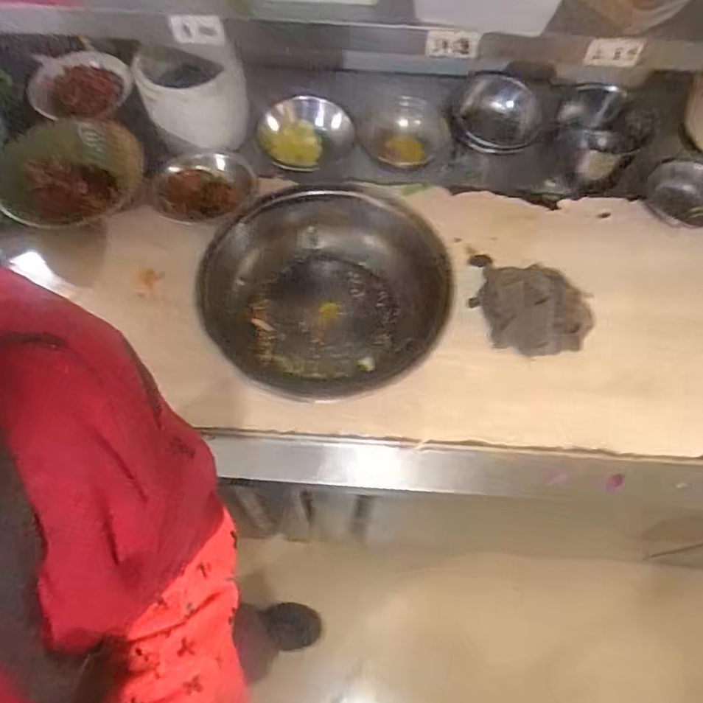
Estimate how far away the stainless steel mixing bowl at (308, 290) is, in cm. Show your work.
Edge pixels: (195, 290), (454, 292)
Physical size ≈ 37.0 cm
Size in pixels = √((454 - 195)² + (292 - 290)²) = 259 px
Focal length ≈ 570 px
Depth = focal length × physical size / size in pixels = 570 × 37.0 / 259 = 81.4 cm
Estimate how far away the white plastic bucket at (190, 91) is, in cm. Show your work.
Edge pixels: (136, 88), (247, 89)
Physical size ≈ 18.4 cm
Size in pixels = √((247 - 136)² + (89 - 88)²) = 111 px
Depth = focal length × physical size / size in pixels = 570 × 18.4 / 111 = 94.5 cm
